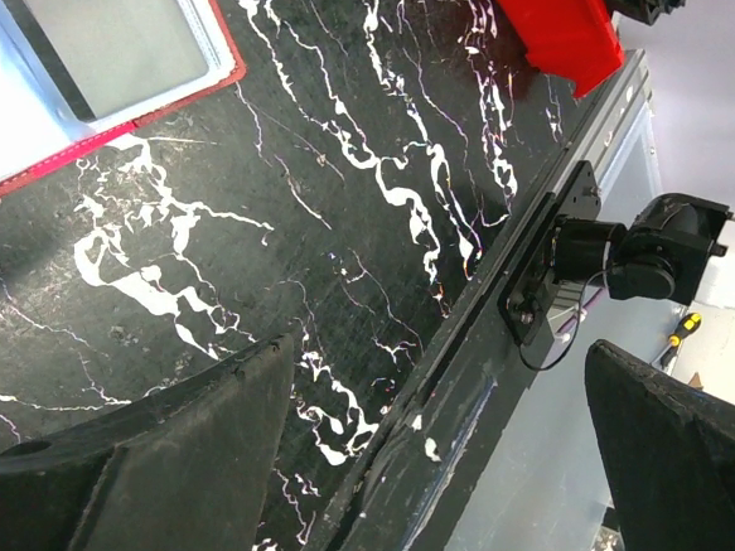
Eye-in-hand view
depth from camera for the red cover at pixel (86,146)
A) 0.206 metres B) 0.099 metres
A

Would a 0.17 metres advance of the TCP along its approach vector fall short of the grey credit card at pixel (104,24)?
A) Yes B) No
B

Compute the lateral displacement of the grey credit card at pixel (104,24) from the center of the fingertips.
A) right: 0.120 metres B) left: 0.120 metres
B

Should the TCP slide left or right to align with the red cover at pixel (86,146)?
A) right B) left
B

